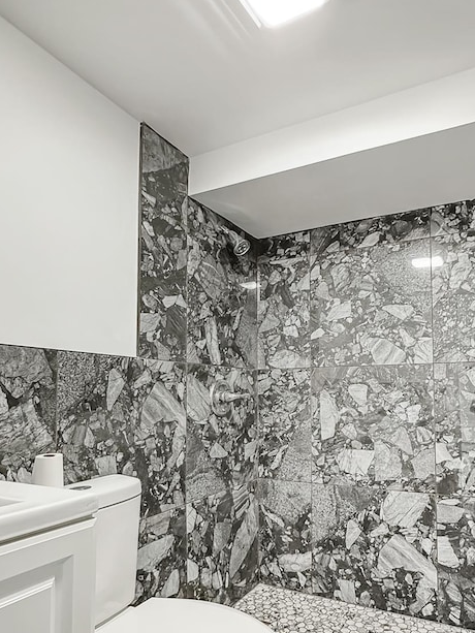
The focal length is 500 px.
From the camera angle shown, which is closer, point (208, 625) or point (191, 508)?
point (208, 625)

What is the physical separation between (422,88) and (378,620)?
223 cm

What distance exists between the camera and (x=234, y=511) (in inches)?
96.5

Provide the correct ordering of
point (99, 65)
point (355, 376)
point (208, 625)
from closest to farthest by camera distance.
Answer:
1. point (208, 625)
2. point (99, 65)
3. point (355, 376)

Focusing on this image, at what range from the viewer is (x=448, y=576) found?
7.00ft

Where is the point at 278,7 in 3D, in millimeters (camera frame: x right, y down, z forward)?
(120, -882, 1503)

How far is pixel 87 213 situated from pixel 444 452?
1.83 m

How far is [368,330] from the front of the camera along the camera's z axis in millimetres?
2488

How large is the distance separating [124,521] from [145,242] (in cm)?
107

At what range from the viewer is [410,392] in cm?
234

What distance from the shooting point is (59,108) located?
175 centimetres

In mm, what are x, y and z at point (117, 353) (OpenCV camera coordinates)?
(-443, 140, 1864)

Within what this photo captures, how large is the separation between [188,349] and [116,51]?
1146 mm

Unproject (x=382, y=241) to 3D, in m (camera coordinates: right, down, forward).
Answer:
(0.73, -0.38, 2.52)

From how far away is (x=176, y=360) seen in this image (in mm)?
2155

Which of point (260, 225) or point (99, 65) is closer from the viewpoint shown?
point (99, 65)

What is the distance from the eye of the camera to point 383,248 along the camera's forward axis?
2.51m

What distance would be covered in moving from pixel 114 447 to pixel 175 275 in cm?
78

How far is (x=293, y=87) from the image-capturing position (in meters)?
1.87

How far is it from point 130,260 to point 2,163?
57 cm

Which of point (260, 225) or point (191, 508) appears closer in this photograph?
point (191, 508)

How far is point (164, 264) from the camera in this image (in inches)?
84.6

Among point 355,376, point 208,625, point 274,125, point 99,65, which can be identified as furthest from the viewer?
point 355,376
